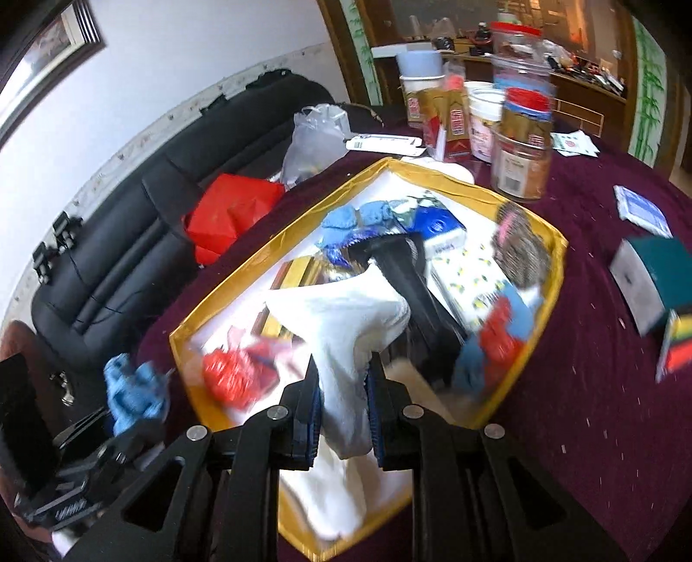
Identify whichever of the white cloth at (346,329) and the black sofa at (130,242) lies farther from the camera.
the black sofa
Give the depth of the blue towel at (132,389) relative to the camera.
roughly 114 millimetres
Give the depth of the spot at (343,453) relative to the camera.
roughly 91 millimetres
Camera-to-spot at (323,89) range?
roughly 1160 millimetres
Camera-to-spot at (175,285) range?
roughly 888 millimetres
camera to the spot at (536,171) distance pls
roughly 231 millimetres
